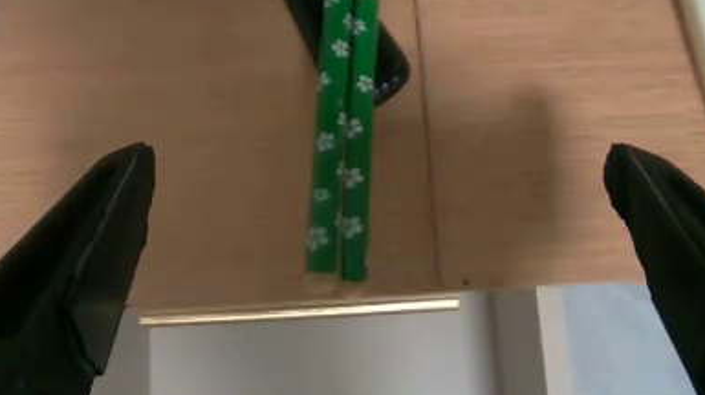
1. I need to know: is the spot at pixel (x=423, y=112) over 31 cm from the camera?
nope
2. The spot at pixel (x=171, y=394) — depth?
53.4 cm
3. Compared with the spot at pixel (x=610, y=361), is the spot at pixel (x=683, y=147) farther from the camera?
nope
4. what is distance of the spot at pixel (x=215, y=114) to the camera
17.0 cm
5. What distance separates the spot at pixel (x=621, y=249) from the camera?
16.5 cm
